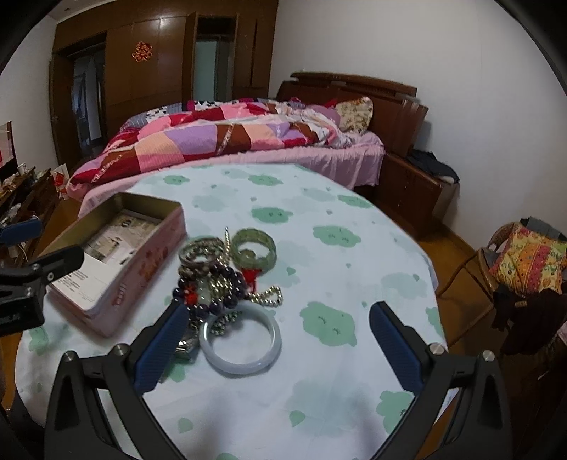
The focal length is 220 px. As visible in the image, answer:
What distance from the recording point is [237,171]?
1.500 ft

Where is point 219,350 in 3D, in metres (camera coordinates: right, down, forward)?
(-0.053, 0.100, 0.175)

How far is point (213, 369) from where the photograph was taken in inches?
6.24

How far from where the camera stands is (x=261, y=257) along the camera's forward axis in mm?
251

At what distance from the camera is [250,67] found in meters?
2.586

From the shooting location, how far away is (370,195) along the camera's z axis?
1.620m

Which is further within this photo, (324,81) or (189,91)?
(189,91)

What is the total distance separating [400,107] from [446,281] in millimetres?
1312

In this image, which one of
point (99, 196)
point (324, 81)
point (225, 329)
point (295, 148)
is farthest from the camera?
point (324, 81)

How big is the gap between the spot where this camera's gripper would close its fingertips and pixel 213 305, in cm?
7.7

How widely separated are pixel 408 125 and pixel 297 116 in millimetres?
864

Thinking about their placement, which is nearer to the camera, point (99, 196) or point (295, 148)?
point (99, 196)

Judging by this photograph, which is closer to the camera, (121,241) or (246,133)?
(121,241)

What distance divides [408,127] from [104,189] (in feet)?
6.355

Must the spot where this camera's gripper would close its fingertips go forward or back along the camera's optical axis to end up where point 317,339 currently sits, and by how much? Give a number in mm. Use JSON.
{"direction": "forward", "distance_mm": 59}

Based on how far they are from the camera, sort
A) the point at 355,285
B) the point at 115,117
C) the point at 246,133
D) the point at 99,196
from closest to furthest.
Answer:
the point at 355,285 < the point at 99,196 < the point at 246,133 < the point at 115,117

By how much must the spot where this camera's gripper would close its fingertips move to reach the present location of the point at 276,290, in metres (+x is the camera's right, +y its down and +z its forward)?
(-0.001, 0.017, 0.104)

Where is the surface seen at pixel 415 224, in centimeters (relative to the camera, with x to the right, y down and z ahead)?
(98.7, -11.8, 131.9)

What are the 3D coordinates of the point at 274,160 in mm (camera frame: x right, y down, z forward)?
(-13, -409, 1050)

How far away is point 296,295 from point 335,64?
2.648m

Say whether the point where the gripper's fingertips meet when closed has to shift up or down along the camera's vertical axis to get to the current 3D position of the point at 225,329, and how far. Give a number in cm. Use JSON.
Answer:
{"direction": "down", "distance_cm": 4.9}

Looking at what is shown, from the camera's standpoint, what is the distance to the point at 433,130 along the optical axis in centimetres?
123.4

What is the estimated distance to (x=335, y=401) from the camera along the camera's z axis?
13.8 centimetres

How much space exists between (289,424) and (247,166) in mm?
479

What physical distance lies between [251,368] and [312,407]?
6.1cm

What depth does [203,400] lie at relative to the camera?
0.134m

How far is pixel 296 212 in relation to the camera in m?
0.354
